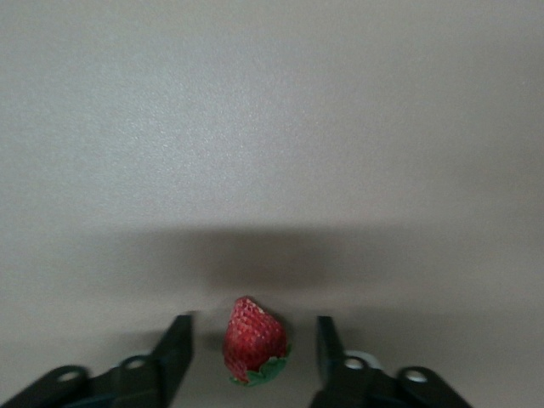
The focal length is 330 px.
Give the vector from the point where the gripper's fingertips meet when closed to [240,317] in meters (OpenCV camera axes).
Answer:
(-0.005, -0.013, -0.016)

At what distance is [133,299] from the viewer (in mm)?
153

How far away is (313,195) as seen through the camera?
16.1 centimetres

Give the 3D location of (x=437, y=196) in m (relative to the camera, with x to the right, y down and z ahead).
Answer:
(0.084, -0.006, 0.169)

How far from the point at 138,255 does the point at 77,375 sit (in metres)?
0.057

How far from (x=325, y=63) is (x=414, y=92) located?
47mm

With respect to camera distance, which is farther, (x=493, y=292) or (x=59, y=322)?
(x=493, y=292)

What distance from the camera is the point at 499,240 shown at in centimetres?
17.3

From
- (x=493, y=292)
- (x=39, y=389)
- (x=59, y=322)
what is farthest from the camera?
(x=493, y=292)

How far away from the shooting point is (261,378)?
142 mm

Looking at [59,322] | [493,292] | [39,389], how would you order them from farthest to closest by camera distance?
[493,292] → [59,322] → [39,389]

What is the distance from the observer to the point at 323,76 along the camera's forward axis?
160 mm

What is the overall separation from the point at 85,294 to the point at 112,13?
0.423 ft

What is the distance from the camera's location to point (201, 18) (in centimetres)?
15.2

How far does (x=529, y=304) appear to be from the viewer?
0.175 metres

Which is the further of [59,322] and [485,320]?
[485,320]

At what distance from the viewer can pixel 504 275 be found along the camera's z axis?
6.86 inches

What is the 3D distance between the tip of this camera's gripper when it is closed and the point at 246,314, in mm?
21

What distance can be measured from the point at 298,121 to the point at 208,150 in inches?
1.78

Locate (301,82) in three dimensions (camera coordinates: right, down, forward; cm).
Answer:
(1.3, -6.1, 15.8)

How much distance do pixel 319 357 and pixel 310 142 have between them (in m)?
0.101

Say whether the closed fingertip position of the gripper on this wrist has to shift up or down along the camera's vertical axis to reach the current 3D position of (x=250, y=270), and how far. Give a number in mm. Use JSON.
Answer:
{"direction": "up", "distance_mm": 32}

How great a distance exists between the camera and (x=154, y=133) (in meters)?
0.152

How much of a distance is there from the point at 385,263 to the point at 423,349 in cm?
5.1

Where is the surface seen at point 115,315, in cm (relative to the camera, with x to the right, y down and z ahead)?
(-7.4, 5.0, 15.3)

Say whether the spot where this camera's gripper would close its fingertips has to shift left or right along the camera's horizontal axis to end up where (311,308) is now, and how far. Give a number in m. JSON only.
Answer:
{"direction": "right", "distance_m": 0.029}
